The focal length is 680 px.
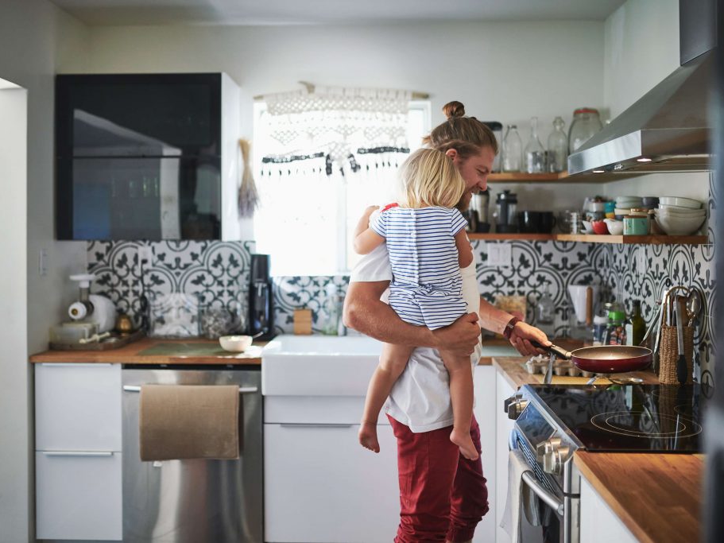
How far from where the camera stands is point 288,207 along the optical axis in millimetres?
3517

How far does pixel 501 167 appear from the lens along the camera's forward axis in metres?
3.33

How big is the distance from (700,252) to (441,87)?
1599 mm

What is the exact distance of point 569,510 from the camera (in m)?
1.59

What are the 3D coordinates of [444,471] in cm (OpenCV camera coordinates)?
(22, 53, 182)

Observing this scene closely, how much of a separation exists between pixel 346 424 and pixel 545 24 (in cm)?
219

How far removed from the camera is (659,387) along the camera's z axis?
2.24m

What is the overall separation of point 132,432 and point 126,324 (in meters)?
0.70

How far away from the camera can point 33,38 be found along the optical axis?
2969 millimetres

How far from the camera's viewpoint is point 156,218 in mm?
3148

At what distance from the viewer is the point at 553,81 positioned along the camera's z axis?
3.45 m

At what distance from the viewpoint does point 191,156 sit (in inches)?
123

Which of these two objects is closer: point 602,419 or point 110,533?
point 602,419

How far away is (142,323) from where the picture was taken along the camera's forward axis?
140 inches

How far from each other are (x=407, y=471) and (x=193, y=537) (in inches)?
61.0

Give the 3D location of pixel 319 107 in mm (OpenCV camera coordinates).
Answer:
(-217, -827, 3455)

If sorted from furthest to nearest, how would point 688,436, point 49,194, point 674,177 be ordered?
point 49,194
point 674,177
point 688,436

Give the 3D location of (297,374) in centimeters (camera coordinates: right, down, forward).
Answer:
(-27, 43, 285)

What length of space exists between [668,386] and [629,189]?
1.13m

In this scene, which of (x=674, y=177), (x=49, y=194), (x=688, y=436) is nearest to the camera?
(x=688, y=436)

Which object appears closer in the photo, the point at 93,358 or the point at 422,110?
the point at 93,358

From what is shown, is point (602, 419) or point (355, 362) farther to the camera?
point (355, 362)

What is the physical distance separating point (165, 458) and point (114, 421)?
29 centimetres
